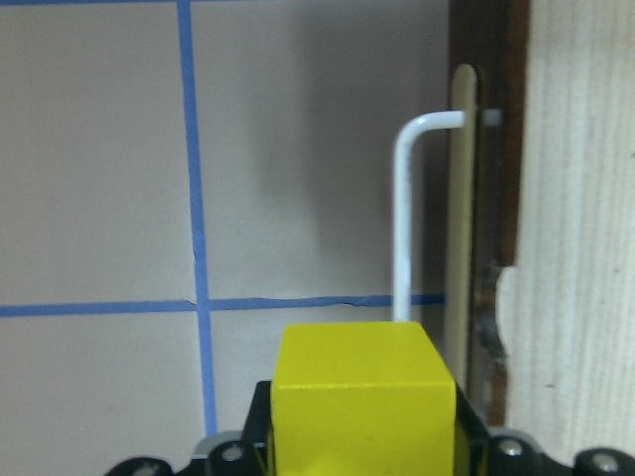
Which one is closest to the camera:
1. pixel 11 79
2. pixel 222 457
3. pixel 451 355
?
pixel 222 457

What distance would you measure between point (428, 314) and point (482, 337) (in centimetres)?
18.8

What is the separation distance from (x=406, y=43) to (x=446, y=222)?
144mm

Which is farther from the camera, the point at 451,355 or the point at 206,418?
the point at 206,418

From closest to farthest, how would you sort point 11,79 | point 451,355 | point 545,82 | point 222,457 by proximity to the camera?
point 222,457 < point 545,82 < point 451,355 < point 11,79

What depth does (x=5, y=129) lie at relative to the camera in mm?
349

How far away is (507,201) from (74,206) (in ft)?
1.060

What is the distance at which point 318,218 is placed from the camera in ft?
1.222

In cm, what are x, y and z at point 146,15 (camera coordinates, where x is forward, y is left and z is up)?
(33.8, 12.8, 16.5)

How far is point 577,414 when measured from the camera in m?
0.276

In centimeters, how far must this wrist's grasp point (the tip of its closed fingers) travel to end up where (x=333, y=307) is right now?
22.7

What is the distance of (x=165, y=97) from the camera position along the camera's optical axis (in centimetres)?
35.0

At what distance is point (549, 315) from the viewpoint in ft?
0.864

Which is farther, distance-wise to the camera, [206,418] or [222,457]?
[206,418]

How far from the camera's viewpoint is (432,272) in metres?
0.385

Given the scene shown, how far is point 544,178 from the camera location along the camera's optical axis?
0.813 feet

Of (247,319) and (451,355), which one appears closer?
(451,355)

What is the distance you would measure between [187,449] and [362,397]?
1.107 feet

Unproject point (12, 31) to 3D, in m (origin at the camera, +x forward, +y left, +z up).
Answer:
(0.336, 0.226, 0.154)

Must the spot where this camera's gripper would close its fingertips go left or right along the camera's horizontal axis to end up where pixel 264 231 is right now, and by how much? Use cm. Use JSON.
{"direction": "left", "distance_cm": 5.8}

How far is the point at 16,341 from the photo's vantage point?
0.381 m

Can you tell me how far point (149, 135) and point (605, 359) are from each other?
0.346 m

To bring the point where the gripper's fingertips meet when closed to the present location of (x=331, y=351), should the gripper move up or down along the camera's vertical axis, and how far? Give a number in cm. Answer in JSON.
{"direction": "up", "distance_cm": 2.2}

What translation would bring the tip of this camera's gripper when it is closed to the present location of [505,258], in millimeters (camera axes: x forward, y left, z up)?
(24, -62, 50)

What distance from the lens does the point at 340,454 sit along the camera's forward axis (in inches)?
5.09

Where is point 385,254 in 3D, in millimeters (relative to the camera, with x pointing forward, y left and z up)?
(380, -54, -12)

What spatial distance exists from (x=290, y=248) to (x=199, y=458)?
0.271m
